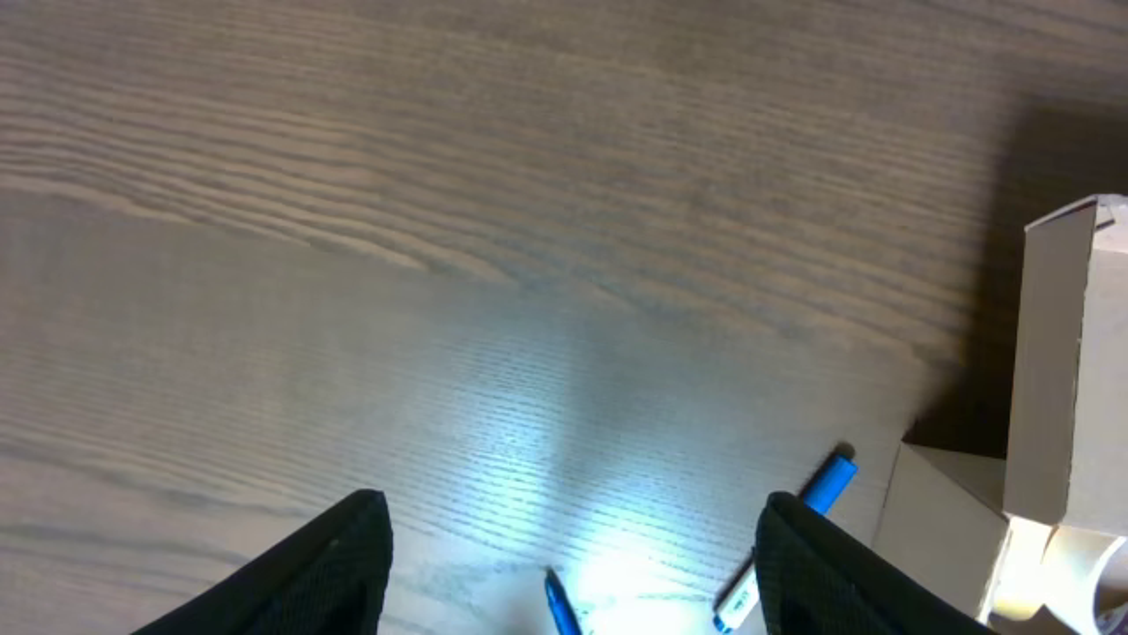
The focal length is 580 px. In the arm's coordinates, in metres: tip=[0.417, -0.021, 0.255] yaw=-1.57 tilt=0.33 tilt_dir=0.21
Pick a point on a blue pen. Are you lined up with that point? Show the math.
Blue pen: pixel (554, 591)
Spot straight below the gripper: (597, 316)
Gap right in the image ≈ -0.024 m
Gap up in the image ≈ -0.188 m
Image right, in the arm's axes = (cos(yaw), sin(yaw)) = (cos(-1.57), sin(-1.57)) = (0.001, -1.000)
Image up, in the arm's axes = (-sin(yaw), cos(yaw)) = (1.000, 0.001)
Move = gap right * image right + gap up * image up = -0.024 * (0.001, -1.000) + (-0.188) * (1.000, 0.001) = (-0.188, 0.024) m
New position = tip + move = (0.417, -0.021) + (-0.188, 0.024) = (0.229, 0.003) m
Distance to move = sqrt((-0.188)^2 + 0.024^2) = 0.190 m
Lined up (within 0.02 m)? 0.190 >= 0.02, so no
